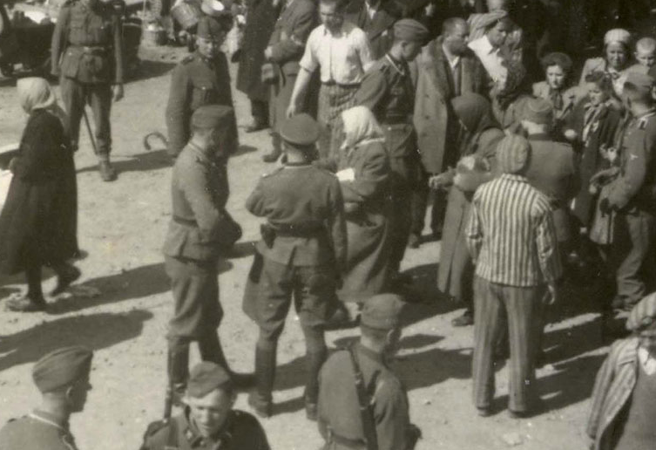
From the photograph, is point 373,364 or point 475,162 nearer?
point 373,364

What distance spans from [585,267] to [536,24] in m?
4.78

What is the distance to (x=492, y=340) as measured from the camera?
30.5 ft

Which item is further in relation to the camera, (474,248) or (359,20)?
(359,20)

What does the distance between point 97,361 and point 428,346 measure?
2307 millimetres

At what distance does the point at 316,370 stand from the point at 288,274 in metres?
0.65

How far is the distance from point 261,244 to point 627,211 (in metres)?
2.76

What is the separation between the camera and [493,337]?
9283 mm

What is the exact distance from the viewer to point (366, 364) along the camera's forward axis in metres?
6.85

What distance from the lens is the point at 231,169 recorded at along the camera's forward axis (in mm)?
13703

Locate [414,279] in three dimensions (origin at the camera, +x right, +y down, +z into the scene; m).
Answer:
(0.67, 0.42, 11.47)

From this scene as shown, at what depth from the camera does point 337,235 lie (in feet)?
29.5

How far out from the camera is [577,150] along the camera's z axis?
36.0 feet

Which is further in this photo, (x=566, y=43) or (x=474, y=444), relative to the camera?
(x=566, y=43)

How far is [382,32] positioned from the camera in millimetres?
12907

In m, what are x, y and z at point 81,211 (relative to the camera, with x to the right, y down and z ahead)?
(-2.11, -0.12, 12.64)

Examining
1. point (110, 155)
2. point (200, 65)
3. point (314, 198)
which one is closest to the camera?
point (314, 198)

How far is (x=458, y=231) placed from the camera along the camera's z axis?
1019 centimetres

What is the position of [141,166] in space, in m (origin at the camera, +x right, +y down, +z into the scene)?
(-1.73, -0.55, 13.76)

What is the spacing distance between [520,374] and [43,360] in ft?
12.5

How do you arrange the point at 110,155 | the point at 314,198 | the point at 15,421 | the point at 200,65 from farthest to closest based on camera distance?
the point at 110,155 > the point at 200,65 > the point at 314,198 > the point at 15,421

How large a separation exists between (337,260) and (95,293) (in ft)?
9.01

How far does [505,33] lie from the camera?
40.5 ft
